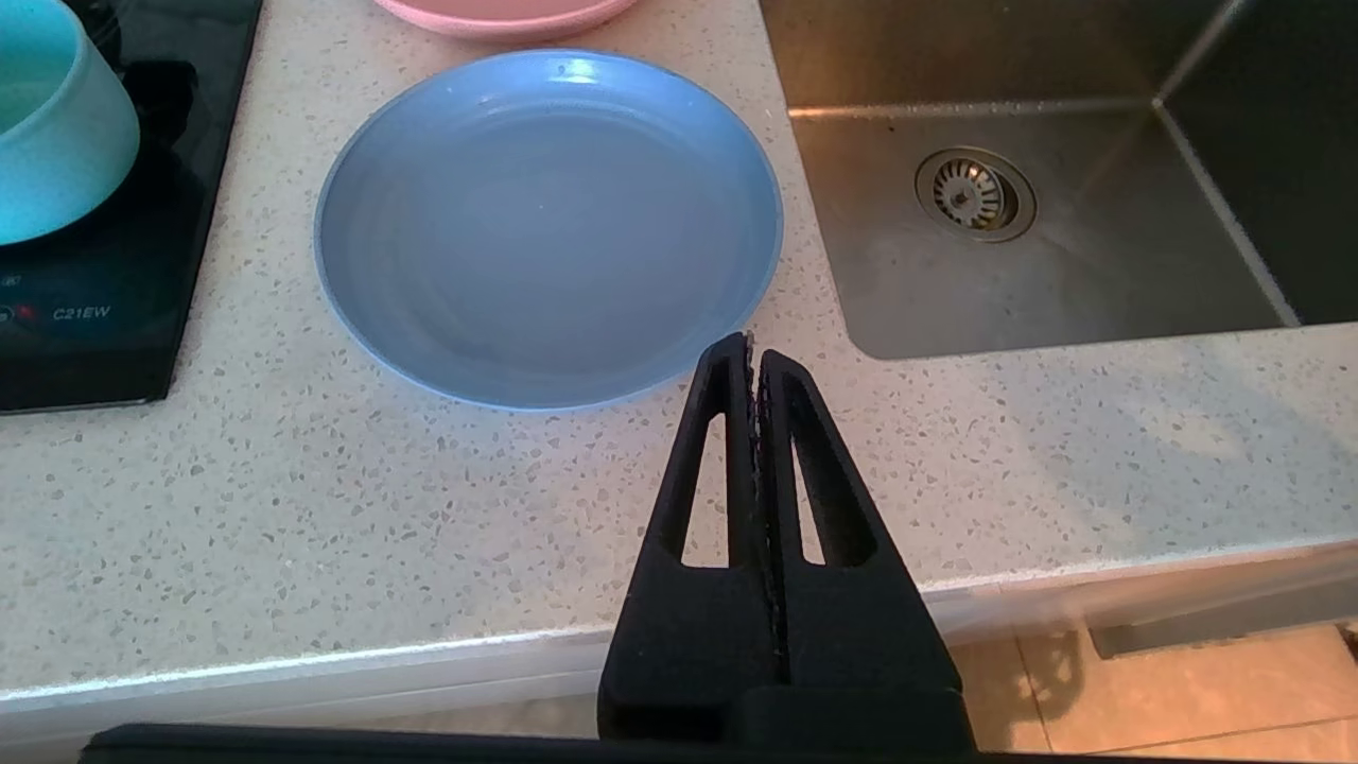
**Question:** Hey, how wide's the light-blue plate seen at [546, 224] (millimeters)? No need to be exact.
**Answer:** 192 mm

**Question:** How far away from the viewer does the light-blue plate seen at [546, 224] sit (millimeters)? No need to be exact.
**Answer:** 311 mm

